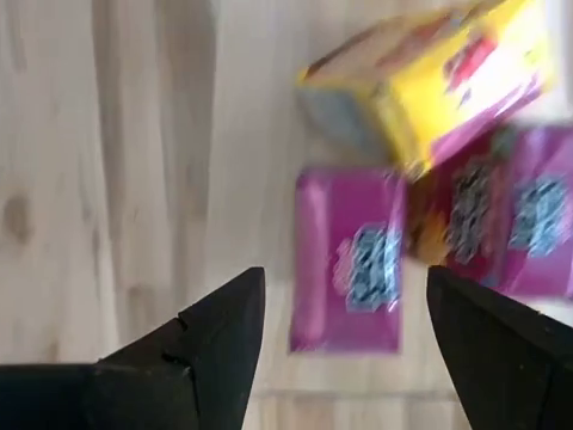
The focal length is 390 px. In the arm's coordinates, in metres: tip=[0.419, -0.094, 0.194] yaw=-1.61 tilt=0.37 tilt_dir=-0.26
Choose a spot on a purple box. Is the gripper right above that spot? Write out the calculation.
Purple box: pixel (345, 259)
Going straight down, the gripper lands at: (337, 268)
Offset right in the picture ≈ 0.003 m
Offset up in the picture ≈ 0.003 m
Picture right, in the arm's axes = (cos(yaw), sin(yaw)) = (cos(-1.61), sin(-1.61)) = (-0.039, -0.999)
Picture up, in the arm's axes = (-sin(yaw), cos(yaw)) = (0.999, -0.039)
Move = offset right * picture right + offset up * picture up = 0.003 * (-0.039, -0.999) + 0.003 * (0.999, -0.039) = (0.003, -0.003) m
Target = tip + move = (0.419, -0.094) + (0.003, -0.003) = (0.422, -0.097) m
Length of the move = sqrt(0.003^2 + (-0.003)^2) = 0.004 m
Lined up (within 0.02 m)? 0.004 < 0.02, so yes
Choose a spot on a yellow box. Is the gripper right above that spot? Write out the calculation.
Yellow box: pixel (432, 78)
Going straight down, the gripper lands at: (337, 268)
Offset right in the picture ≈ 0.032 m
Offset up in the picture ≈ 0.067 m
Picture right, in the arm's axes = (cos(yaw), sin(yaw)) = (cos(-1.61), sin(-1.61)) = (-0.039, -0.999)
Picture up, in the arm's axes = (-sin(yaw), cos(yaw)) = (0.999, -0.039)
Move = offset right * picture right + offset up * picture up = 0.032 * (-0.039, -0.999) + 0.067 * (0.999, -0.039) = (0.066, -0.035) m
Target = tip + move = (0.419, -0.094) + (0.066, -0.035) = (0.485, -0.129) m
Length of the move = sqrt(0.066^2 + (-0.035)^2) = 0.075 m
Lined up (within 0.02 m)? 0.075 >= 0.02, so no
